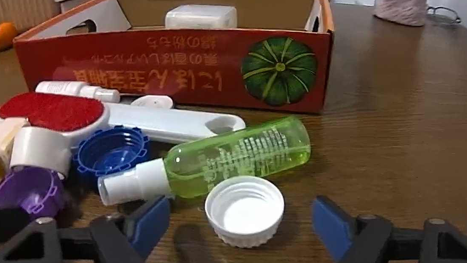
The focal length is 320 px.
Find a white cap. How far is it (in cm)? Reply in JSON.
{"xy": [245, 210], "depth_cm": 16.5}
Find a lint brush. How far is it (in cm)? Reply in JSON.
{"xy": [51, 112], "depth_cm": 22.5}
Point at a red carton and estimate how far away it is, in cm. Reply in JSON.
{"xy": [173, 71], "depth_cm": 26.3}
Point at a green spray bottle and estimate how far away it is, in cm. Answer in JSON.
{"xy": [237, 155], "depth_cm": 18.2}
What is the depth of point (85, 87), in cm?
27.0
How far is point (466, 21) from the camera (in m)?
0.555
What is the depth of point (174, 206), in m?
0.183
